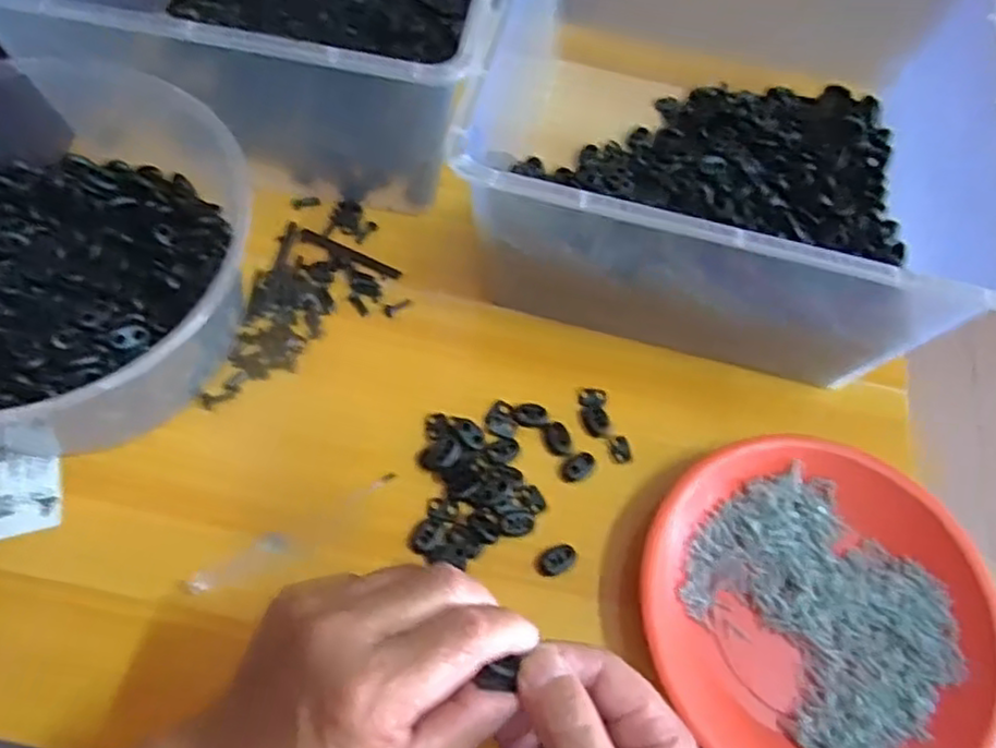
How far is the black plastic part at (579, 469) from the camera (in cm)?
43.3
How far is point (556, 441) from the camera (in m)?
0.439
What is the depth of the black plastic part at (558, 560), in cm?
40.8
